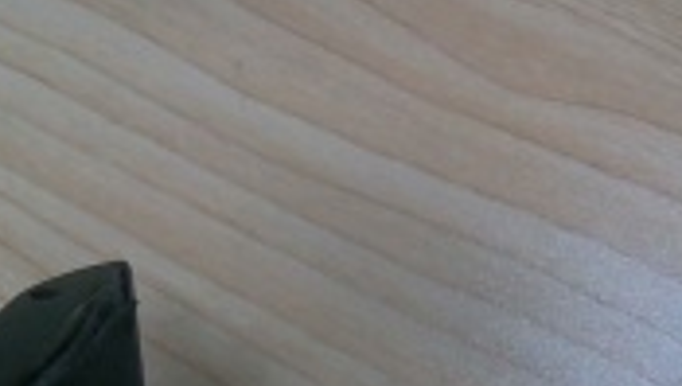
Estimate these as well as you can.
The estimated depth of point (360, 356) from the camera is 10.9 cm.
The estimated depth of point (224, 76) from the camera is 13.4 cm.
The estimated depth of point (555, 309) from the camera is 11.0 cm.
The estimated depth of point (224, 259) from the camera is 11.7 cm.
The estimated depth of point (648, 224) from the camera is 11.6 cm.
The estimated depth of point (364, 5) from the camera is 14.1 cm.
